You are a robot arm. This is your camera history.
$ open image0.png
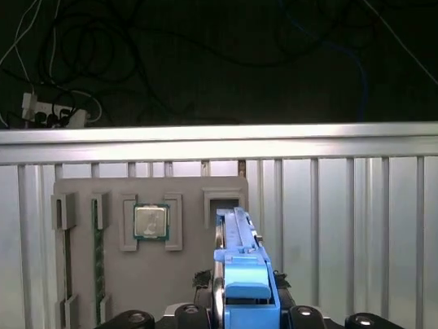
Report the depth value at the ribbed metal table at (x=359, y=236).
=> 0.358 m.
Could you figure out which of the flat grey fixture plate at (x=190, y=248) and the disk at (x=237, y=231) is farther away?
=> The flat grey fixture plate.
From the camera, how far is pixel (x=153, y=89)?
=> 1.126 m.
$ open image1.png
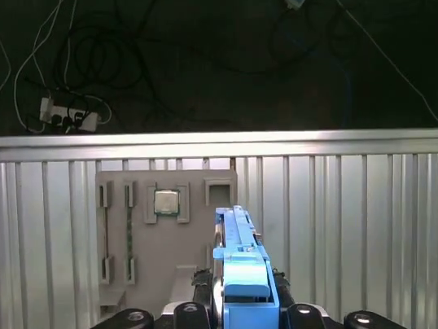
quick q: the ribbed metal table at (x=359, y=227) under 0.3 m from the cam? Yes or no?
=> No.
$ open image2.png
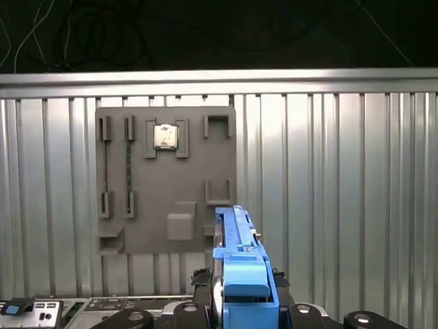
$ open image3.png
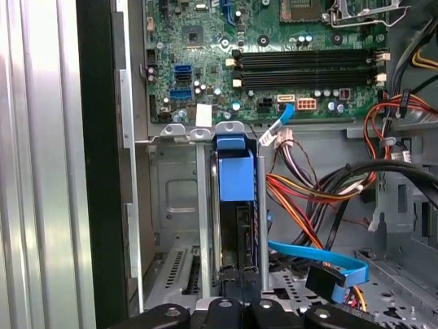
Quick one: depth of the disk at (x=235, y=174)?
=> 0.196 m.
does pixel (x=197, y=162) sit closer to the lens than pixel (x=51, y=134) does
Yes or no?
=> Yes.
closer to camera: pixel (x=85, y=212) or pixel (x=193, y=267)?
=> Pixel (x=193, y=267).
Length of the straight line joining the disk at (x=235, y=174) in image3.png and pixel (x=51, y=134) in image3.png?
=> 0.252 m.
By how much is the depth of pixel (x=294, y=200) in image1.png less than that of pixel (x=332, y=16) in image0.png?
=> 0.660 m.
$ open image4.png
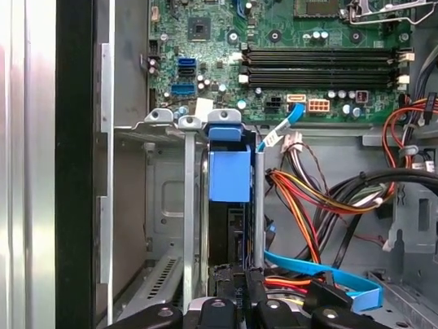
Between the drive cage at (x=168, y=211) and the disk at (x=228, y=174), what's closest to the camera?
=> The disk.
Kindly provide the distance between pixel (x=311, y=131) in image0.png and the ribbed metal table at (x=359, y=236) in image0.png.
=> 0.129 m.
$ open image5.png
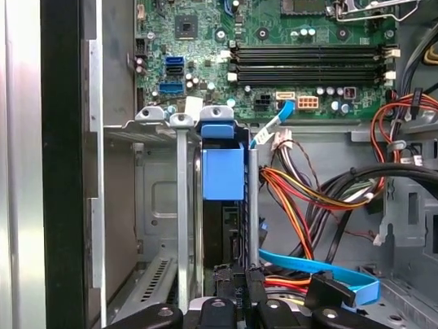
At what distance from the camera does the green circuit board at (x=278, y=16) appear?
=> 0.304 m.
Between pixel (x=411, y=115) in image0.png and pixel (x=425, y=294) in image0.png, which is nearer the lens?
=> Pixel (x=425, y=294) in image0.png.
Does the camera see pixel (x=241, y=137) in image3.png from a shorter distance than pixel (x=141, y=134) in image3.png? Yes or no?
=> Yes.
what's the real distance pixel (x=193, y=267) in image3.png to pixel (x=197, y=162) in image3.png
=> 0.136 m.
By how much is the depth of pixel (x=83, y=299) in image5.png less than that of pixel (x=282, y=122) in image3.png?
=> 0.137 m.
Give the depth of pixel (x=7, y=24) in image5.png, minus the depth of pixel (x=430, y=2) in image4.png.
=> 0.044 m.
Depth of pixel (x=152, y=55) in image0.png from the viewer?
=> 1.120 m.
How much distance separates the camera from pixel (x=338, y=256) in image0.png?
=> 0.357 m.
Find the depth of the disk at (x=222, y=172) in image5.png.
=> 0.166 m.
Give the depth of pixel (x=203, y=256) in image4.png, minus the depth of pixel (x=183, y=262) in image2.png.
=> -0.309 m.
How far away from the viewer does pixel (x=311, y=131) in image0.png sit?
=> 0.350 m.
